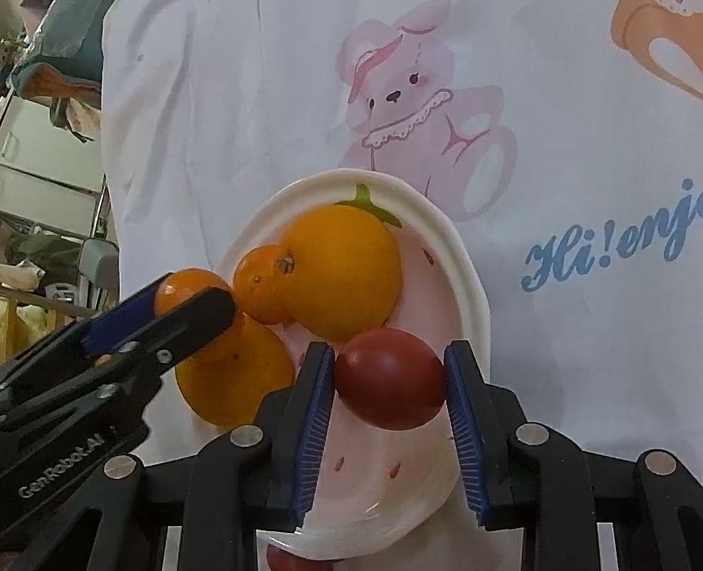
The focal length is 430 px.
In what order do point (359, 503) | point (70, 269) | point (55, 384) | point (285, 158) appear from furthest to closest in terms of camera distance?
point (70, 269), point (285, 158), point (359, 503), point (55, 384)

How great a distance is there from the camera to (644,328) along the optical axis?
12.0 cm

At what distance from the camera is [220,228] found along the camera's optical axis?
29.5 cm

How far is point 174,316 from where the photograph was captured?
0.151 m

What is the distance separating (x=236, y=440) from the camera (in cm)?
8.0

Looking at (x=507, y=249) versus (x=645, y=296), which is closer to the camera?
(x=645, y=296)

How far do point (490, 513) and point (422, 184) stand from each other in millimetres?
161

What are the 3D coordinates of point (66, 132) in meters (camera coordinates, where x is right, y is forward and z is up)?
(-1.739, 2.070, 0.854)

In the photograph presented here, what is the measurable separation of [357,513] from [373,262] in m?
0.117

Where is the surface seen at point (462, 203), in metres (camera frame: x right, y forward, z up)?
(0.048, 0.183, 0.036)

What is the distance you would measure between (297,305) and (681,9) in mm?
215

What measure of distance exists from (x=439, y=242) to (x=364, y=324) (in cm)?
4.8

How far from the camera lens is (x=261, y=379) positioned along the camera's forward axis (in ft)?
0.705

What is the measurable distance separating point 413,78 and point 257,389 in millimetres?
181

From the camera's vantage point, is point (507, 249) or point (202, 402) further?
point (202, 402)

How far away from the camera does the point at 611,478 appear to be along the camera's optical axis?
0.065 meters

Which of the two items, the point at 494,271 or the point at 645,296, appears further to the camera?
the point at 494,271

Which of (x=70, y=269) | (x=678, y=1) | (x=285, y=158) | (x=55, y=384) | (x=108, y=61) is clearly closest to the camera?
(x=678, y=1)

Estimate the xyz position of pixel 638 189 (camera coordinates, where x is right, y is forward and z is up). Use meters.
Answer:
(0.101, 0.126, 0.032)

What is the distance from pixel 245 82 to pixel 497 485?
0.332 m

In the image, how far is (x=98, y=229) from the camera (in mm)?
2139

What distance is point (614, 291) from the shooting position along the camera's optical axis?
0.131 metres

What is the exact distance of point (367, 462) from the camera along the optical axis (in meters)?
0.198
